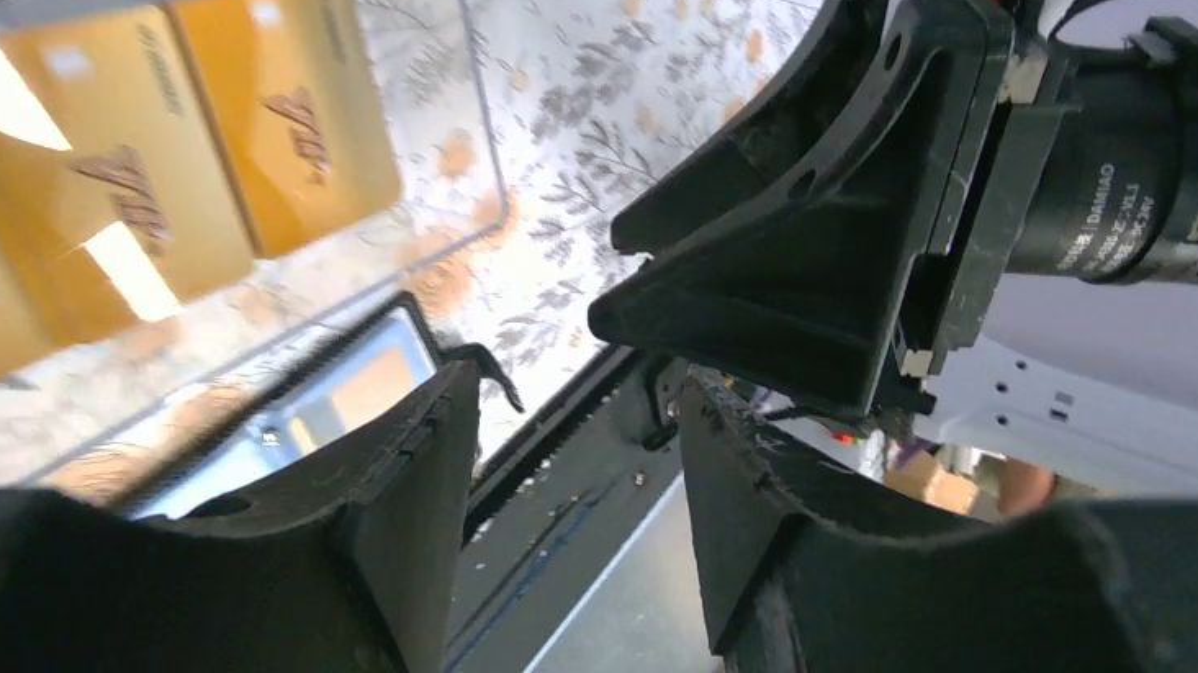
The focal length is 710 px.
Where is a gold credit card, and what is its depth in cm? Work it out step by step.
Position in the image: (270, 33)
Edge pixels: (218, 130), (370, 75)
Span in the image = √((370 - 218)² + (130 - 75)²) = 162 px
Real span ≈ 5.5 cm
Distance = focal length · real span / span in the image = 710 · 5.5 / 162 = 24.1 cm
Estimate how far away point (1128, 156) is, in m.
0.154
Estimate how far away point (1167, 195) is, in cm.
15.5
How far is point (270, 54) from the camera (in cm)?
22.0
